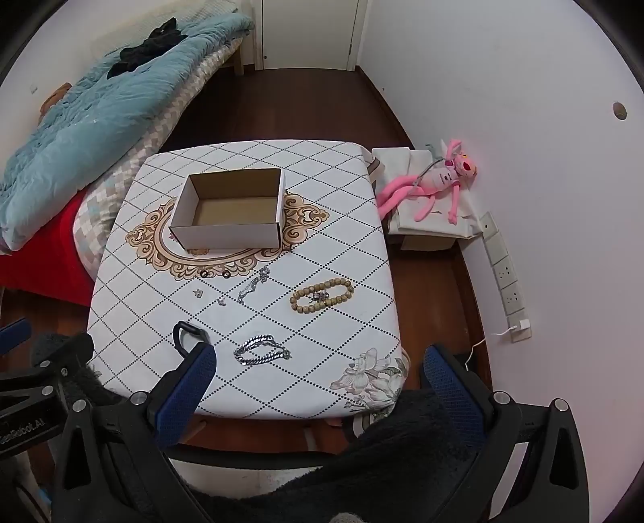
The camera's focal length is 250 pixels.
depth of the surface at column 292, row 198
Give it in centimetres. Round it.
45 cm.

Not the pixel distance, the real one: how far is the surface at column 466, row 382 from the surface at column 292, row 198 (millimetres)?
431 mm.

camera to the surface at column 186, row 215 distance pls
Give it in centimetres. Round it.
38 cm.

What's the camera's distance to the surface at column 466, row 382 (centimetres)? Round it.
7 cm.

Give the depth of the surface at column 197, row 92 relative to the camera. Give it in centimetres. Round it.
76 cm.

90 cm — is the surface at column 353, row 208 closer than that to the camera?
Yes.

